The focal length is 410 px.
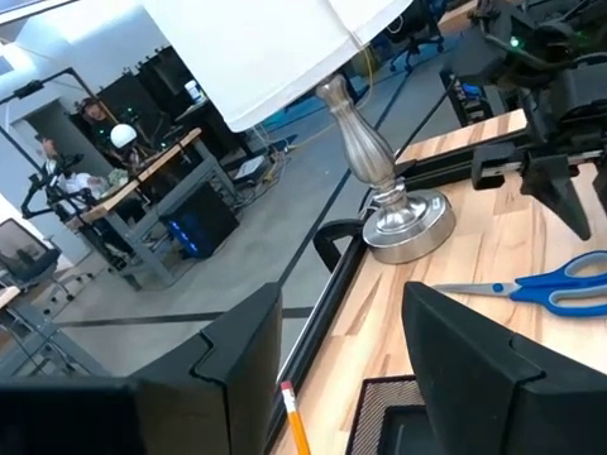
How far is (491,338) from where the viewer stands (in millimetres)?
71

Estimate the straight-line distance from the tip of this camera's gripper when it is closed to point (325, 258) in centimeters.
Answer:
57.0

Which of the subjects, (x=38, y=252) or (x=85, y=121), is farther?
(x=38, y=252)

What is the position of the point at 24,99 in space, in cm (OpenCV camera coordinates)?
(-245.7, -113.1, 360.3)

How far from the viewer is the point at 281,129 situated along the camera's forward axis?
553.3cm

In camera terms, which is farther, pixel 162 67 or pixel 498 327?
pixel 162 67

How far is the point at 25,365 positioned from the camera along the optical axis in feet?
8.344

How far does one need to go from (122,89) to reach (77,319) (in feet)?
7.680

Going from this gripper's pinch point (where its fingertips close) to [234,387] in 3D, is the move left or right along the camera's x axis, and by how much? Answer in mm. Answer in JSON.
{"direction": "left", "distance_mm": 22}

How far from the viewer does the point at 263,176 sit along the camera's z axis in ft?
14.494

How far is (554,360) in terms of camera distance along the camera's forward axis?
0.063 meters

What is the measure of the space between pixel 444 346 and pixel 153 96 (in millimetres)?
4338

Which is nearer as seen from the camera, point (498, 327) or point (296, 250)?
point (498, 327)

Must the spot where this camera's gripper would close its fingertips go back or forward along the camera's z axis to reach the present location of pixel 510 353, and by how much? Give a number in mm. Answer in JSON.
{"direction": "back", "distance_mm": 44}

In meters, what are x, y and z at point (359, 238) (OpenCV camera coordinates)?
(0.085, 0.016, 0.624)

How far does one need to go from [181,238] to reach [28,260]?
2257mm

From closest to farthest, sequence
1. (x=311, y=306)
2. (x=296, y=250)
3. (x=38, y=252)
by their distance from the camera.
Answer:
(x=311, y=306) → (x=296, y=250) → (x=38, y=252)

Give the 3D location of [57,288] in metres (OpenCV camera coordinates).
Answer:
(-2.820, 0.703, 4.675)

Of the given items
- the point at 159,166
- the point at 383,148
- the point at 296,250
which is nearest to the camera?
the point at 383,148

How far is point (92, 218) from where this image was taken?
129.00 inches

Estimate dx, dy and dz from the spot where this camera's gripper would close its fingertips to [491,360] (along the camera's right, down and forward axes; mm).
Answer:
(18, 1, -46)

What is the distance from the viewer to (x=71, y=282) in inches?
187.62

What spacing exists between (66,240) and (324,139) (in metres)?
3.185

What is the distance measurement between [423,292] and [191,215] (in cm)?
344.5

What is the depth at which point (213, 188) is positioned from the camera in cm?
354.9

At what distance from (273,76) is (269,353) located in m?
0.345

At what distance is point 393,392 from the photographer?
0.355 meters
